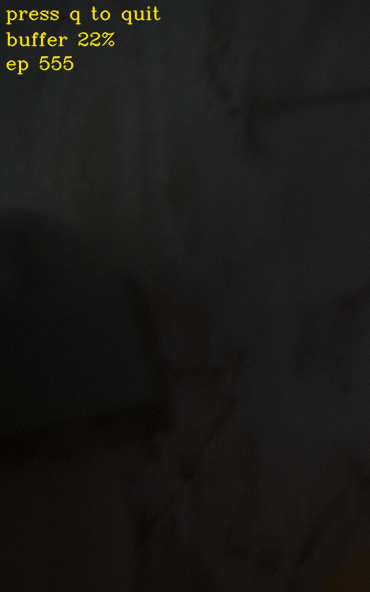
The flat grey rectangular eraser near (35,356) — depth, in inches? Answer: approx. 3.6 in
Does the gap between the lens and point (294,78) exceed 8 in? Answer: no
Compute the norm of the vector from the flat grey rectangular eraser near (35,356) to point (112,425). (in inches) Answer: approx. 0.8 in
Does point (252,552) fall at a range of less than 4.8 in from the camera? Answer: yes
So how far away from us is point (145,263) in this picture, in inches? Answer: approx. 4.0 in
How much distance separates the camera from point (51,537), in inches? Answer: approx. 3.8 in
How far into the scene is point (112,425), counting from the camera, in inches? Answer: approx. 3.8 in
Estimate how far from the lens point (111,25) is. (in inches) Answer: approx. 4.3 in
